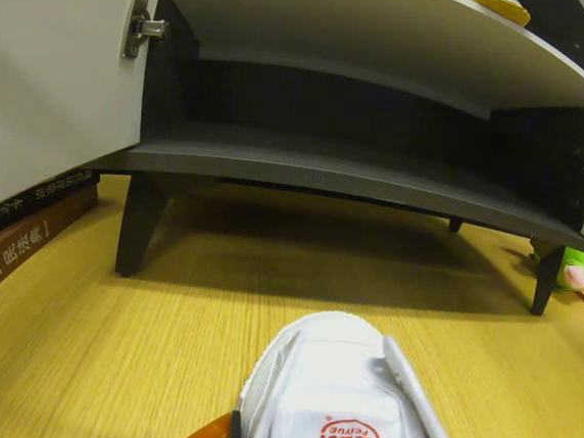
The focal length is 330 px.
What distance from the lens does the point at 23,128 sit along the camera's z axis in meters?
0.090

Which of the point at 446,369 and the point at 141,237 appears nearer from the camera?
the point at 446,369

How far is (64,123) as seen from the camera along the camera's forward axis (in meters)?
0.117

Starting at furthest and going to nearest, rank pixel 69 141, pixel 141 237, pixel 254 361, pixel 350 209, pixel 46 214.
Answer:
pixel 350 209
pixel 46 214
pixel 141 237
pixel 254 361
pixel 69 141

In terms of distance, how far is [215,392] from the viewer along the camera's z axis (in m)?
0.155

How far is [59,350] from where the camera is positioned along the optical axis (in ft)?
0.510

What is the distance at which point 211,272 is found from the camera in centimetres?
27.5

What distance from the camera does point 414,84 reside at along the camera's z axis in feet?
1.401

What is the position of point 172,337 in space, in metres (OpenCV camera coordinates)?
(-0.080, 0.087, 0.192)

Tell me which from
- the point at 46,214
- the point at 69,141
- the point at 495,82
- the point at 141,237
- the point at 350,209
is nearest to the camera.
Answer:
the point at 69,141

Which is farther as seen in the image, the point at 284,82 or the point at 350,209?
the point at 350,209

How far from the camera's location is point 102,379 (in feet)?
0.476

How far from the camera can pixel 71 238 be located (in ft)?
0.966

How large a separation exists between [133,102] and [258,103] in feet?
0.899

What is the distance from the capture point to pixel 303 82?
16.72 inches

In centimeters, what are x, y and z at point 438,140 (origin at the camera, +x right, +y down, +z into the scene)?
(22.8, -14.8, 46.4)

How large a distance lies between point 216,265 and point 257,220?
125 millimetres

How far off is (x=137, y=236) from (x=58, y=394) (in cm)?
15.1

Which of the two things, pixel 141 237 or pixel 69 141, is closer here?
pixel 69 141

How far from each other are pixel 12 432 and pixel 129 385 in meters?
0.083

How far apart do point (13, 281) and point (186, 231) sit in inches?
7.56

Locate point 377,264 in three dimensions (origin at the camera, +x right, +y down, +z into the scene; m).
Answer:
(0.092, 0.053, 0.337)

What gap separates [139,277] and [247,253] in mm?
109
